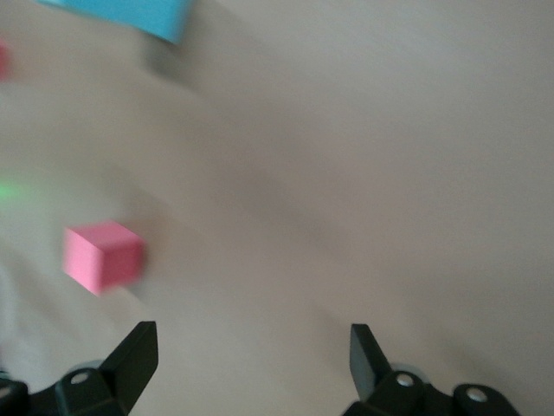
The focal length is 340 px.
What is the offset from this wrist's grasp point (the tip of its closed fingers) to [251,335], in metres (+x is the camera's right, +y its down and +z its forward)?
(-0.018, 0.073, 0.188)

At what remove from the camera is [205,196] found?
354mm

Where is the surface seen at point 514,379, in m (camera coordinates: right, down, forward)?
(0.167, 0.120, 0.235)

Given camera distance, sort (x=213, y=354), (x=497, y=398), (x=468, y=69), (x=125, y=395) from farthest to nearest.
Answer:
(x=213, y=354) > (x=468, y=69) > (x=125, y=395) > (x=497, y=398)

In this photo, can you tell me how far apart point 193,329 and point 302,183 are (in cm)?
22.8

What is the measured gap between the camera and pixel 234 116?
0.321 metres

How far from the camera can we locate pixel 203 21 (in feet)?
1.068

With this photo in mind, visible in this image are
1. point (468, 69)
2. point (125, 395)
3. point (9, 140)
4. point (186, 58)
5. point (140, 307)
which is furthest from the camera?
point (9, 140)

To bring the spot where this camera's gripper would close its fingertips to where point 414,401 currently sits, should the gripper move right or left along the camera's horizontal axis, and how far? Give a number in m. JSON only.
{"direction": "right", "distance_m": 0.049}

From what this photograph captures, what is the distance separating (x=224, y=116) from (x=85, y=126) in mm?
241

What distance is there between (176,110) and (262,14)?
13.4 cm

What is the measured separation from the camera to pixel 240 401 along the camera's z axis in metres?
0.375

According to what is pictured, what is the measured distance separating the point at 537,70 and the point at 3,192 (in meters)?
0.758

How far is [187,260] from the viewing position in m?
0.382

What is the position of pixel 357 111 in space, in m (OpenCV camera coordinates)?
(0.061, -0.077, 0.263)

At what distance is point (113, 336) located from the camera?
1.583 feet

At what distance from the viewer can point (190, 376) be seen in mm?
412

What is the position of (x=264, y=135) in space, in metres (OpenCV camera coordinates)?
(-0.014, -0.068, 0.308)

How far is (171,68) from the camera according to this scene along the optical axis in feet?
1.169

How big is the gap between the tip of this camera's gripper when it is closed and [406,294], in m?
0.150

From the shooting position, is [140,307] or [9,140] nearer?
[140,307]

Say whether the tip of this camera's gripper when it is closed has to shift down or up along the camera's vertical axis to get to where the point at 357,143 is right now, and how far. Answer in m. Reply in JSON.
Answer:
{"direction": "up", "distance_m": 0.112}

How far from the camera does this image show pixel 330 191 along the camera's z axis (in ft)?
0.931

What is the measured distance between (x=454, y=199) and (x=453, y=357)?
4.77 inches

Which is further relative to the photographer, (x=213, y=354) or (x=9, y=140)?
(x=9, y=140)

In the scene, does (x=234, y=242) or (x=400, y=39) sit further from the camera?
(x=234, y=242)

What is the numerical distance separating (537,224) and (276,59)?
0.233 meters
